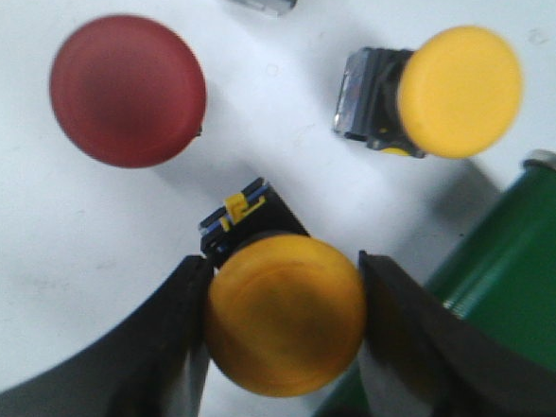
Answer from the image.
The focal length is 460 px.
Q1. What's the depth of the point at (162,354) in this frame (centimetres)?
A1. 8

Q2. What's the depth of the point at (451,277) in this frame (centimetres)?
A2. 16

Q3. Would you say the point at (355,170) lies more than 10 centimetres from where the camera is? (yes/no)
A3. yes

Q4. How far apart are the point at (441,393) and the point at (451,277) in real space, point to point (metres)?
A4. 0.09

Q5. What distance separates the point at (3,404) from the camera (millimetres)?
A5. 62

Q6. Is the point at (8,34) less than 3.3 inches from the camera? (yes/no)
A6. no

